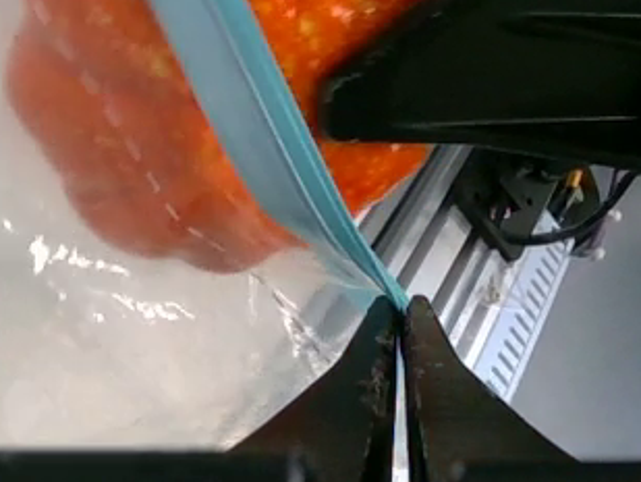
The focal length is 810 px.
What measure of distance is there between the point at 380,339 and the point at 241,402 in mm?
276

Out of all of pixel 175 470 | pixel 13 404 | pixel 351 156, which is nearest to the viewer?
pixel 175 470

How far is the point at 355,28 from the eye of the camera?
141 millimetres

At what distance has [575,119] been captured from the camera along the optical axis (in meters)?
0.143

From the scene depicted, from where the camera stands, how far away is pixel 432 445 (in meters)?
0.083

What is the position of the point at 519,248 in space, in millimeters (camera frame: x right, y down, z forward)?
(134, 5, 534)

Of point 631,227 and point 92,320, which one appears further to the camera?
point 631,227

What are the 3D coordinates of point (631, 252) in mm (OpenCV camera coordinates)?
(254, 9, 639)

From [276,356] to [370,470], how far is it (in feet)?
1.068

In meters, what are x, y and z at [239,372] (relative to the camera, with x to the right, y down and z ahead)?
(-0.037, 0.062, 0.389)

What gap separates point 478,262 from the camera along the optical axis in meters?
0.516

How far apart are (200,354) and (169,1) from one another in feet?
0.860

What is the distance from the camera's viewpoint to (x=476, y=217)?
1.689ft

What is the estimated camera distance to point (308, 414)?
94mm

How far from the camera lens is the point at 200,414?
37.6 cm

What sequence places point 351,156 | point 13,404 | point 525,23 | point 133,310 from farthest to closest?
point 133,310
point 13,404
point 351,156
point 525,23

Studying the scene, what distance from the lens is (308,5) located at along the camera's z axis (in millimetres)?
138

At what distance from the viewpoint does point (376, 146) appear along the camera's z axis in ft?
0.514

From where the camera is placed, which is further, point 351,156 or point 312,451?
point 351,156

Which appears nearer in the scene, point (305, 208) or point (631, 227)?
point (305, 208)

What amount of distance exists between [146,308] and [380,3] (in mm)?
252

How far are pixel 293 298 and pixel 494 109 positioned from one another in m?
0.278

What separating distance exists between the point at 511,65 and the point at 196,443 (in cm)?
28.1
